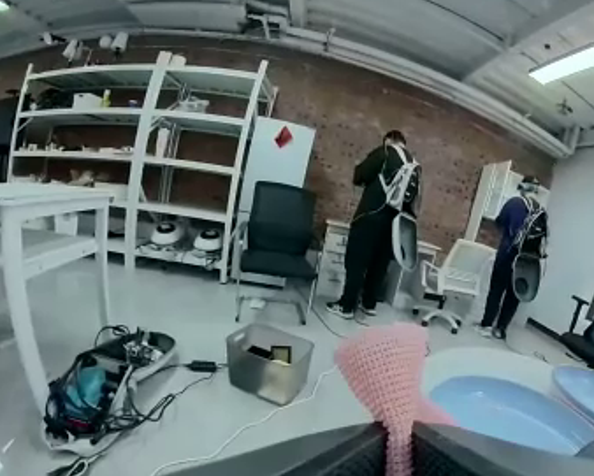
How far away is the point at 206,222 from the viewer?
9.220ft

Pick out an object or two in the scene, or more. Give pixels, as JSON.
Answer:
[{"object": "cloth", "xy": [387, 366]}, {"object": "plate", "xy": [505, 415]}]

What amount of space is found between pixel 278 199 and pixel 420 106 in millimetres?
2045

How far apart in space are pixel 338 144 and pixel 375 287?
1605 millimetres

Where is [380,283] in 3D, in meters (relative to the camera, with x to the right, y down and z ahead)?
(0.697, 0.384, 2.169)

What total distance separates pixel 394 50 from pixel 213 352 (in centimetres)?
334.0

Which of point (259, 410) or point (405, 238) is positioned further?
point (405, 238)

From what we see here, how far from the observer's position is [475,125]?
106.64 inches

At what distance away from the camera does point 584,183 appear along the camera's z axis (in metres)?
2.07

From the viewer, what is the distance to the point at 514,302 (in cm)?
185.9

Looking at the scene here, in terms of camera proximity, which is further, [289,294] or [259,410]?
[289,294]

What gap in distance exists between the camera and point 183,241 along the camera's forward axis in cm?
272.8

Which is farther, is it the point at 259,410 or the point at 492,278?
the point at 492,278

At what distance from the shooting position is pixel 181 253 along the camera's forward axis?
97.40 inches

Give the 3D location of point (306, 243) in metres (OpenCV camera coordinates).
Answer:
(0.070, 0.038, 2.055)

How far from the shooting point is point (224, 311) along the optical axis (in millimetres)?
1922

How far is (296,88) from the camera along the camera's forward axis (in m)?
2.82

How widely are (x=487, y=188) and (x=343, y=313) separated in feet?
7.36
